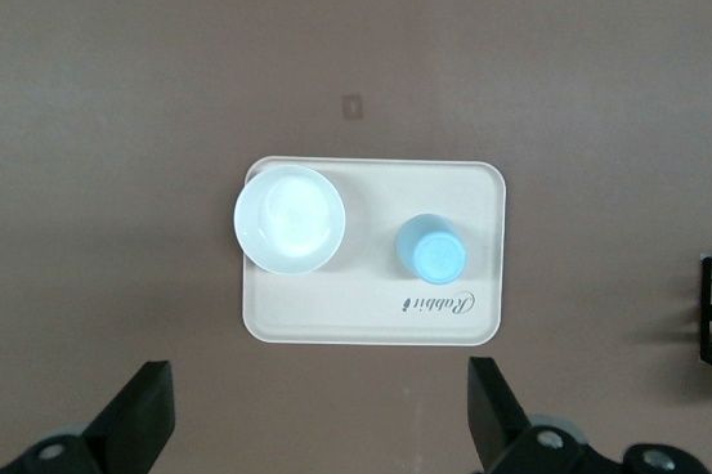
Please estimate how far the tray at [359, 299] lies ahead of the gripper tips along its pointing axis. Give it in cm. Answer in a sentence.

Measured along the approach axis, the fingertips are short of the tray at [359, 299] by 42.3 cm.

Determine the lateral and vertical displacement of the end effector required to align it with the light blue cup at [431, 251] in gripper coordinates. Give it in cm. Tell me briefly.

Shift 8.9 cm to the right and 4.2 cm down.

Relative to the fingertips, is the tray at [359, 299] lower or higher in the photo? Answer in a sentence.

The tray at [359, 299] is higher in the photo.

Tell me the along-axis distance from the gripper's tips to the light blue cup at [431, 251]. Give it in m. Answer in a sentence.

Only counting the approach direction, the light blue cup at [431, 251] is forward of the fingertip plane by 0.346 m.

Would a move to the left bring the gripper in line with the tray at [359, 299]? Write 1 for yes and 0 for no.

0

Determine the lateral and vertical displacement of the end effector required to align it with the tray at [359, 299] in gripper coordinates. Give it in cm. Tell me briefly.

Move 1.6 cm to the right and 11.8 cm down.

